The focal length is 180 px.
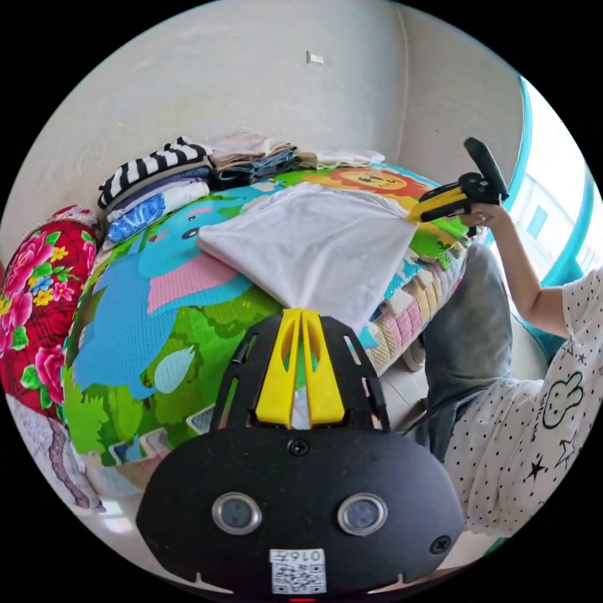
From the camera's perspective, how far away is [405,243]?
27.9 centimetres

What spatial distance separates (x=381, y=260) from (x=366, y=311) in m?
0.10

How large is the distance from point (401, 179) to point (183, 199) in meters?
0.89

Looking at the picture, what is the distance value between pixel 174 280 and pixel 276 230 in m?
0.21

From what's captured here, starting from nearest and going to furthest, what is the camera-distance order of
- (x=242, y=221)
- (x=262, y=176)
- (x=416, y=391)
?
(x=242, y=221) < (x=262, y=176) < (x=416, y=391)

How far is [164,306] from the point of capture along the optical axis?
239mm

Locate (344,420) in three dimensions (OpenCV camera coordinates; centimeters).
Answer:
(1.6, 4.4, 6.1)

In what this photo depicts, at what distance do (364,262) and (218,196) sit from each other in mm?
586

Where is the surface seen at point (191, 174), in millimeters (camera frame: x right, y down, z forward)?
(-419, -494, 469)

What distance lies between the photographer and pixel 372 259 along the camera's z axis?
0.870 feet

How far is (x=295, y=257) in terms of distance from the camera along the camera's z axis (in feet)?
0.86

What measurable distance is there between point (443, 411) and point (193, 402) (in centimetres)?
51.9

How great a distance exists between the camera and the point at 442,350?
1.457 ft

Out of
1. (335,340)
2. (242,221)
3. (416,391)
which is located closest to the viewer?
(335,340)

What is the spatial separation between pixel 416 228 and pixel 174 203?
29.40 inches

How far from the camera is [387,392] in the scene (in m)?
0.77

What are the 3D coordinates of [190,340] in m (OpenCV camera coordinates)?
(-0.153, 0.043, 0.208)

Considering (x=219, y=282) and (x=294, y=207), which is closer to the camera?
(x=219, y=282)

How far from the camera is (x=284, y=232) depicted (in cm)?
29.8

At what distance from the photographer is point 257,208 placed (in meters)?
0.35

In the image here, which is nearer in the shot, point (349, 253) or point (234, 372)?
point (234, 372)

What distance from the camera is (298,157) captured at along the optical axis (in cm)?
63.9

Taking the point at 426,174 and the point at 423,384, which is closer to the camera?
the point at 423,384
